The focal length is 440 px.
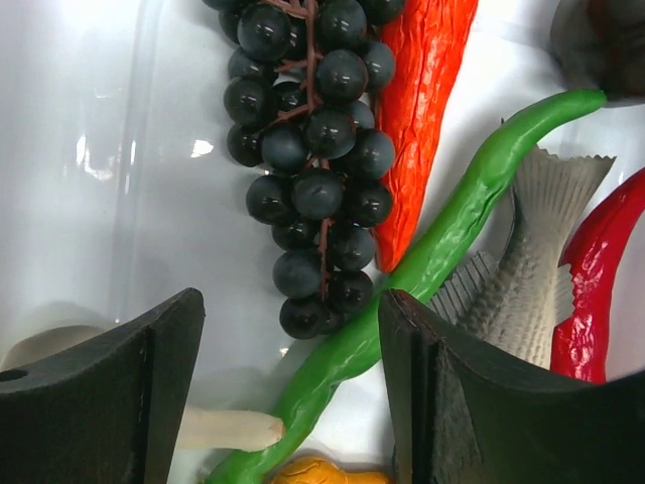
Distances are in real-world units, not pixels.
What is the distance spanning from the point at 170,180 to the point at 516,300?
6.05 inches

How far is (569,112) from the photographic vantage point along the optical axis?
6.89 inches

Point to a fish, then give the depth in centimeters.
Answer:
(526, 292), 18.9 centimeters

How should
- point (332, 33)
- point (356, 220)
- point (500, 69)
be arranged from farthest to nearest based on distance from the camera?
1. point (500, 69)
2. point (356, 220)
3. point (332, 33)

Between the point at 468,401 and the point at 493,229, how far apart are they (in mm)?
141

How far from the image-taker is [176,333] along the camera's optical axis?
11.7 centimetres

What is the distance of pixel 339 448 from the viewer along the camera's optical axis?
209 millimetres

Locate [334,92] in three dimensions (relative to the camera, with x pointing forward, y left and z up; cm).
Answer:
(14.7, -0.4, 5.0)

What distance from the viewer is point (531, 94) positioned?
201 mm

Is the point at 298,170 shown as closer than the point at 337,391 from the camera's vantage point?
Yes

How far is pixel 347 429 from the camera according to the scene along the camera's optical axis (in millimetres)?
208

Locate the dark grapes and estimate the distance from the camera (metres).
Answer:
[313, 162], 0.159 metres

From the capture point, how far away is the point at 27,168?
15.2 centimetres

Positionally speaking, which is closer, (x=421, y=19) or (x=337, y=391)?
(x=421, y=19)

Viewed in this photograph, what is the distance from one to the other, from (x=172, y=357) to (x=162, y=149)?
9.1 cm

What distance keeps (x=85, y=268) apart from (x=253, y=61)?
103mm

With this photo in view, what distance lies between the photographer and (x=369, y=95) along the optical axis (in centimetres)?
17.3

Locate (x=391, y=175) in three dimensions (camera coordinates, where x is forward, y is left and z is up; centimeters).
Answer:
(17.2, -2.7, 2.6)

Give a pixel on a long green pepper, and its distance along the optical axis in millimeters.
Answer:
[450, 232], 186 millimeters

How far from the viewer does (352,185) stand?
0.544ft

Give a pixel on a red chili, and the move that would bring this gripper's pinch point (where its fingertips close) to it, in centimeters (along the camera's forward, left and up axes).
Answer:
[612,262], offset (5.0, -14.2, 0.9)
